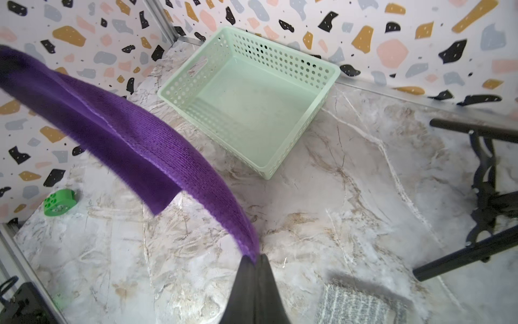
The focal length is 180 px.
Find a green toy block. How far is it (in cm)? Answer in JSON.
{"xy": [60, 201], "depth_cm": 43.2}
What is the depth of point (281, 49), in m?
0.420
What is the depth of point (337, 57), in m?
0.441
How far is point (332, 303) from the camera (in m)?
0.270
